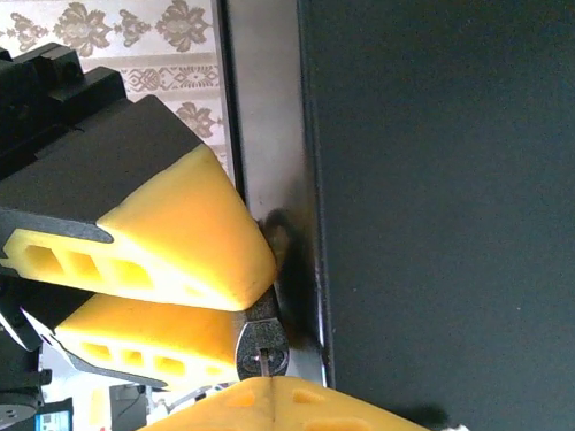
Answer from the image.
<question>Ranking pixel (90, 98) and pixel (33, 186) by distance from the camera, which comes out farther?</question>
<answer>Pixel (90, 98)</answer>
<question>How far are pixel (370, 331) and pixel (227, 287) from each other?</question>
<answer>Roughly 3 centimeters</answer>
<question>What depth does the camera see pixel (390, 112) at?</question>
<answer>Roughly 8 centimeters</answer>
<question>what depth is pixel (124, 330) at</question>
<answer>Roughly 13 centimeters</answer>
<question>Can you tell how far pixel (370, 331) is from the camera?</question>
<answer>Roughly 10 centimeters</answer>
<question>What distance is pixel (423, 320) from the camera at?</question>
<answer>Roughly 10 centimeters</answer>
